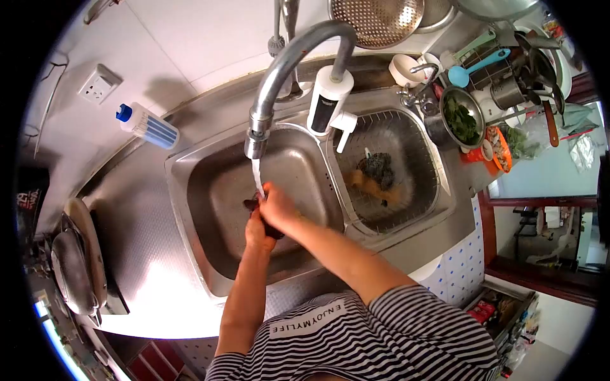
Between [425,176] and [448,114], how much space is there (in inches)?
8.21

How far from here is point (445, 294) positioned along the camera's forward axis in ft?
4.282

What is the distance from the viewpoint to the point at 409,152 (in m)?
0.572

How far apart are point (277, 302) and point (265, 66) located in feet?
1.888

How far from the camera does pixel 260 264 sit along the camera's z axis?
0.373 metres

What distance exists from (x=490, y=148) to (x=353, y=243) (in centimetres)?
57.6

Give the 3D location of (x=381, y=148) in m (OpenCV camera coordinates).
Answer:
(0.216, -0.164, 0.598)

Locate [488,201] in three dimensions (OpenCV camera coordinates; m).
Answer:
(1.890, 0.033, 1.493)

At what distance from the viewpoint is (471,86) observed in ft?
1.183

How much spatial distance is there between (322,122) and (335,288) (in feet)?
1.278

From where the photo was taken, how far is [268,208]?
422 millimetres

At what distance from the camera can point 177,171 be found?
404 mm

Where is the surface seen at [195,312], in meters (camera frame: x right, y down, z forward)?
(-0.325, 0.308, 0.390)

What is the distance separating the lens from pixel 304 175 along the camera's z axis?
0.610 metres

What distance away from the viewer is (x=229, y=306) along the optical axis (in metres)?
0.305

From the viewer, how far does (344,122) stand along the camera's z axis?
37.9 cm

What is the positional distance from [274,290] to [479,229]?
1992 millimetres

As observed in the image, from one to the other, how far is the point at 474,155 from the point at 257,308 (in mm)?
763
